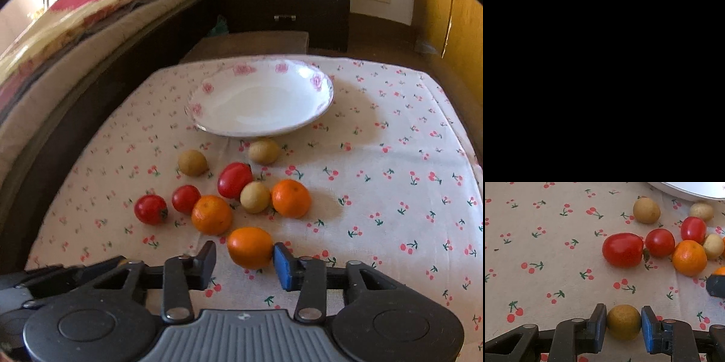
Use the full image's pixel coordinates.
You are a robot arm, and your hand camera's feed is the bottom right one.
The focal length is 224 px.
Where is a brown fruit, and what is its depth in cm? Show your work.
Position in the image: (623, 322)
Edges: (624, 304), (624, 340)
Size in the image = 340 - 304 = 36 px
True size ~ 2.5 cm
Depth = focal length * true size / size in the image = 224 * 2.5 / 36 = 15.6 cm
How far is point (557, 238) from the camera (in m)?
0.20
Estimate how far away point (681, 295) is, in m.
0.20
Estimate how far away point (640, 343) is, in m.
0.17
